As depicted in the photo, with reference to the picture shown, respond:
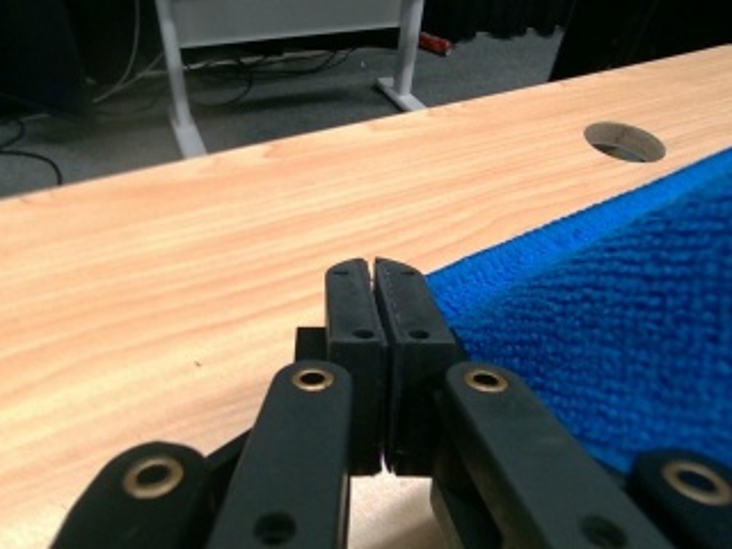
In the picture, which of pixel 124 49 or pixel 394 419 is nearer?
pixel 394 419

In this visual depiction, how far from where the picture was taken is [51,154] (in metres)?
1.328

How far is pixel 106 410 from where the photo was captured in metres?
0.169

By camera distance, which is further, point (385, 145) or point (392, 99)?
point (392, 99)

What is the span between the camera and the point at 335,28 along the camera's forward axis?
149.0 cm

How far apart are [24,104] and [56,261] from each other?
1.407 meters

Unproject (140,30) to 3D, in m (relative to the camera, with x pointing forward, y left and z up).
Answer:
(1.524, 0.722, 0.781)

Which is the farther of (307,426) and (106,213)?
(106,213)

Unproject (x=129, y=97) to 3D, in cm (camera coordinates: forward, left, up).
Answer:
(158.7, 79.0, 59.2)

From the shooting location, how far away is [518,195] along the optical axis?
285 millimetres

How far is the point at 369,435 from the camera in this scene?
82 millimetres

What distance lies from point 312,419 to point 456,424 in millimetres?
20

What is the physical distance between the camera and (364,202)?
269 millimetres

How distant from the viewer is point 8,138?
1365 millimetres

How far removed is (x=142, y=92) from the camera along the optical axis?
161.8cm

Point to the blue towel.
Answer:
(659,298)

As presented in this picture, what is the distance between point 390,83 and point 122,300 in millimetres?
1690

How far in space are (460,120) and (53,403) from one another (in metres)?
0.289
